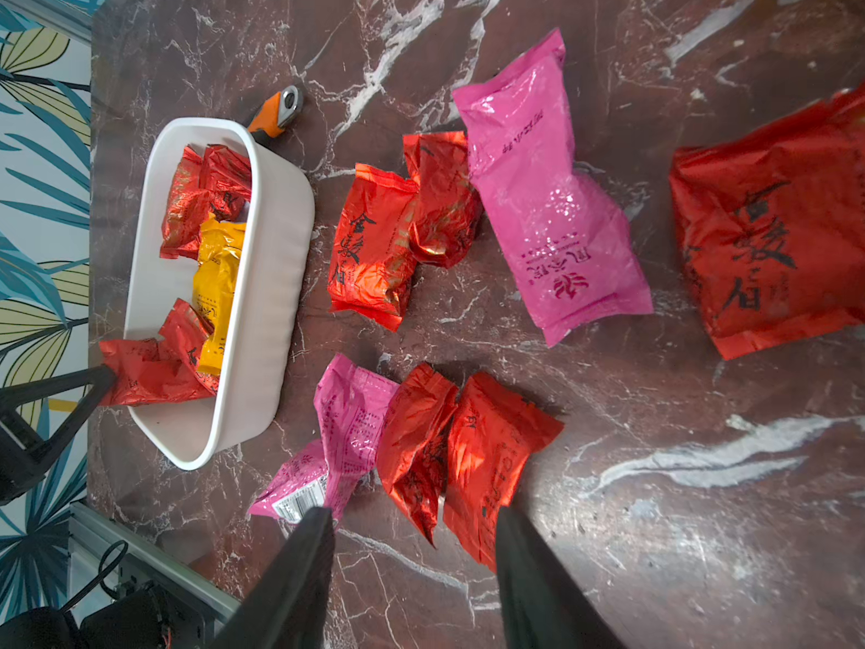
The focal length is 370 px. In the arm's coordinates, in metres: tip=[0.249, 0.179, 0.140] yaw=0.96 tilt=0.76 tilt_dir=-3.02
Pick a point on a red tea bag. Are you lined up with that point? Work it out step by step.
Red tea bag: at (411, 453)
Going straight down, the gripper lands at: (525, 441)
Error right in the image ≈ -0.055 m
Error up in the image ≈ -0.010 m
Image right, in the arm's axes = (cos(yaw), sin(yaw)) = (cos(0.96), sin(0.96)) = (0.574, 0.819)
Image up, in the arm's axes = (-sin(yaw), cos(yaw)) = (-0.819, 0.574)
Move = error right · image right + error up · image up = -0.055 · (0.574, 0.819) + (-0.010) · (-0.819, 0.574) = (-0.023, -0.051) m
Goal = tip + move = (0.249, 0.179) + (-0.023, -0.051) = (0.226, 0.128) m
Length of the move = √((-0.023)² + (-0.051)²) = 0.056 m
Lined up (within 0.02 m)? 0.056 ≥ 0.02, so no
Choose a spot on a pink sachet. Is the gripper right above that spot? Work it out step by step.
Pink sachet: at (561, 226)
Going straight down, the gripper lands at: (525, 441)
Error right in the image ≈ 0.021 m
Error up in the image ≈ 0.092 m
Image right, in the arm's axes = (cos(yaw), sin(yaw)) = (cos(0.96), sin(0.96)) = (0.574, 0.819)
Image up, in the arm's axes = (-sin(yaw), cos(yaw)) = (-0.819, 0.574)
Move = error right · image right + error up · image up = 0.021 · (0.574, 0.819) + 0.092 · (-0.819, 0.574) = (-0.063, 0.070) m
Goal = tip + move = (0.249, 0.179) + (-0.063, 0.070) = (0.186, 0.249) m
Length of the move = √((-0.063)² + 0.070²) = 0.094 m
Lined up (within 0.02 m)? 0.094 ≥ 0.02, so no
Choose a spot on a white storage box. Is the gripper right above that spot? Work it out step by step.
White storage box: at (191, 430)
Going straight down, the gripper lands at: (525, 441)
Error right in the image ≈ -0.291 m
Error up in the image ≈ -0.030 m, after correcting for the viewing angle (in raw pixels, the point is above the landing spot)
Image right, in the arm's axes = (cos(yaw), sin(yaw)) = (cos(0.96), sin(0.96)) = (0.574, 0.819)
Image up, in the arm's axes = (-sin(yaw), cos(yaw)) = (-0.819, 0.574)
Move = error right · image right + error up · image up = -0.291 · (0.574, 0.819) + (-0.030) · (-0.819, 0.574) = (-0.142, -0.256) m
Goal = tip + move = (0.249, 0.179) + (-0.142, -0.256) = (0.107, -0.077) m
Length of the move = √((-0.142)² + (-0.256)²) = 0.293 m
Lined up (within 0.02 m)? 0.293 ≥ 0.02, so no
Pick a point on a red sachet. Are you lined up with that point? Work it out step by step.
Red sachet: at (788, 212)
Going straight down, the gripper lands at: (525, 441)
Error right in the image ≈ 0.095 m
Error up in the image ≈ 0.087 m
Image right, in the arm's axes = (cos(yaw), sin(yaw)) = (cos(0.96), sin(0.96)) = (0.574, 0.819)
Image up, in the arm's axes = (-sin(yaw), cos(yaw)) = (-0.819, 0.574)
Move = error right · image right + error up · image up = 0.095 · (0.574, 0.819) + 0.087 · (-0.819, 0.574) = (-0.017, 0.128) m
Goal = tip + move = (0.249, 0.179) + (-0.017, 0.128) = (0.232, 0.307) m
Length of the move = √((-0.017)² + 0.128²) = 0.129 m
Lined up (within 0.02 m)? 0.129 ≥ 0.02, so no
